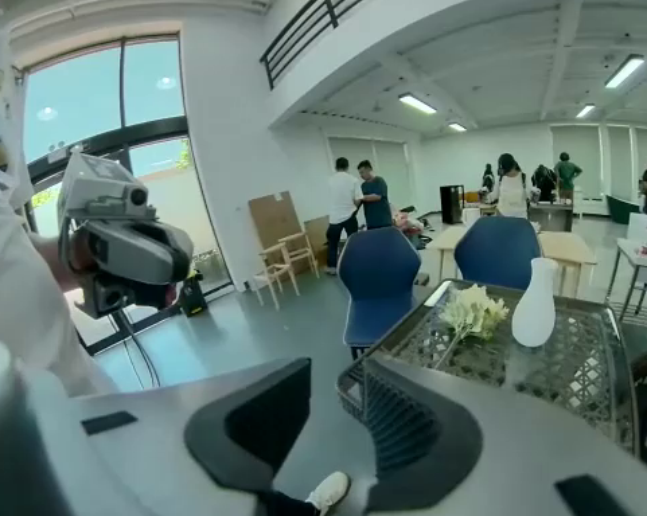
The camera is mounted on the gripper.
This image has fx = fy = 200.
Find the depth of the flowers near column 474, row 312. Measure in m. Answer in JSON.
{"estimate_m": 0.412}
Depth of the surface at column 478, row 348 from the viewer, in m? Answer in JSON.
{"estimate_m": 0.402}
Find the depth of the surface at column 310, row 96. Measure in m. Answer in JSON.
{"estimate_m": 2.236}
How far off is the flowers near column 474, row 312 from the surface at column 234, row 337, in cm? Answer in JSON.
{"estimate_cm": 210.5}
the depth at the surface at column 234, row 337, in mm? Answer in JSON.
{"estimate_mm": 1932}
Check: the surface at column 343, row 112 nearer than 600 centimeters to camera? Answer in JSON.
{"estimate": true}
